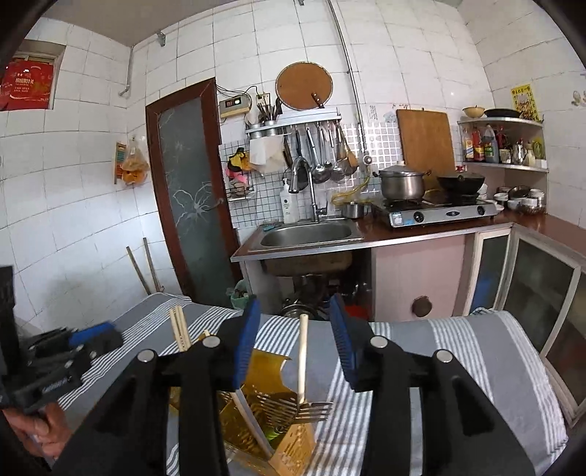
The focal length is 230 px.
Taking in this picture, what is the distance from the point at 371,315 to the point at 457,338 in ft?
2.579

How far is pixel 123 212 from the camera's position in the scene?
139.4cm

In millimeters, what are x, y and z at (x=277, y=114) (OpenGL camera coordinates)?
(-99, 792, -1257)

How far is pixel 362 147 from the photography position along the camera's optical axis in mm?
1293

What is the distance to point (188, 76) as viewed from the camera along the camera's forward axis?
1.217 meters

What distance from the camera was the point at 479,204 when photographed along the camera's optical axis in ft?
2.919

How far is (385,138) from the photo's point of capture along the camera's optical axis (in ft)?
4.174

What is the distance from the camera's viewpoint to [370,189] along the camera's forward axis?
4.453 feet

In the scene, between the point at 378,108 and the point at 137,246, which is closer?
the point at 378,108

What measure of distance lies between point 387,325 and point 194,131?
162.2 centimetres

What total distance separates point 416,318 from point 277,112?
1.485 m

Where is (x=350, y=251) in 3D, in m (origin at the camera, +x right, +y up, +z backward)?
(0.271, -0.050, -1.040)

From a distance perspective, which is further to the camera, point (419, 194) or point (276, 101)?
point (276, 101)

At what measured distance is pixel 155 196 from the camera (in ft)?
4.996

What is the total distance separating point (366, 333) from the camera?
0.283 feet

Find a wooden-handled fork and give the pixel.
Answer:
(302, 370)

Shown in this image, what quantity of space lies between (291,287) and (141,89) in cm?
209.5

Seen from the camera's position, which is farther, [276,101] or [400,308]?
[276,101]
